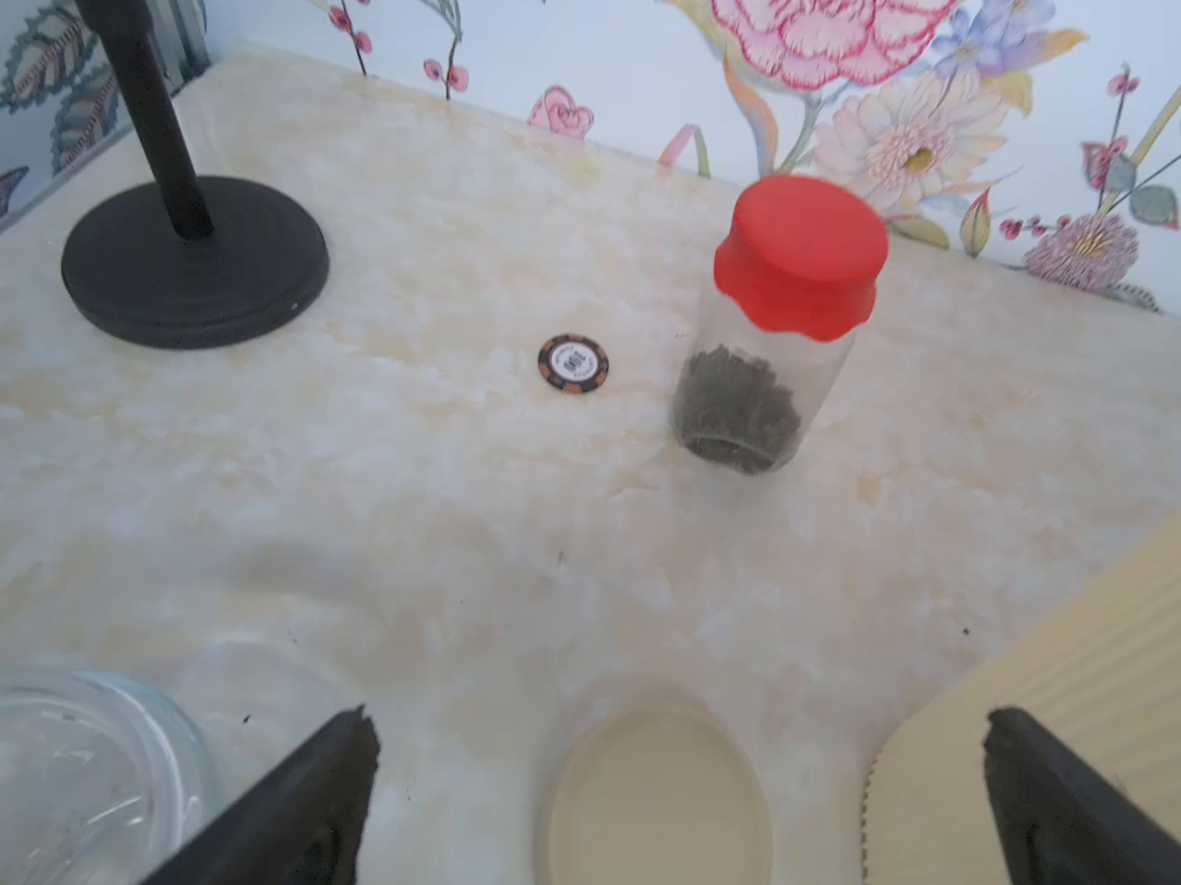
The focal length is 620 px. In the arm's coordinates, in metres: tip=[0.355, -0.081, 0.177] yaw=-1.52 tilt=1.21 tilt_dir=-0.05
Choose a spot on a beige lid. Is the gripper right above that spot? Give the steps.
Beige lid: at (654, 827)
Going straight down, the gripper lands at: (558, 880)
Gap right in the image ~ 0.034 m
Gap up in the image ~ 0.016 m
Image right, in the arm's axes = (cos(yaw), sin(yaw)) = (cos(-1.52), sin(-1.52)) = (0.051, -0.999)
Image up, in the arm's axes = (-sin(yaw), cos(yaw)) = (0.999, 0.051)
Move = gap right * image right + gap up * image up = 0.034 * (0.051, -0.999) + 0.016 * (0.999, 0.051) = (0.018, -0.033) m
Goal = tip + move = (0.355, -0.081) + (0.018, -0.033) = (0.373, -0.114) m
Distance to move = sqrt(0.018**2 + (-0.033)**2) = 0.038 m
Lined up (within 0.02 m)? 0.038 >= 0.02, so no
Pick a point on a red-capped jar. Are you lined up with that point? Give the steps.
Red-capped jar: at (764, 335)
Going straight down, the gripper lands at: (558, 880)
Gap right in the image ~ 0.051 m
Gap up in the image ~ 0.162 m
Image right, in the arm's axes = (cos(yaw), sin(yaw)) = (cos(-1.52), sin(-1.52)) = (0.051, -0.999)
Image up, in the arm's axes = (-sin(yaw), cos(yaw)) = (0.999, 0.051)
Move = gap right * image right + gap up * image up = 0.051 * (0.051, -0.999) + 0.162 * (0.999, 0.051) = (0.164, -0.043) m
Goal = tip + move = (0.355, -0.081) + (0.164, -0.043) = (0.519, -0.124) m
Distance to move = sqrt(0.164**2 + (-0.043)**2) = 0.170 m
Lined up (within 0.02 m)? 0.170 >= 0.02, so no
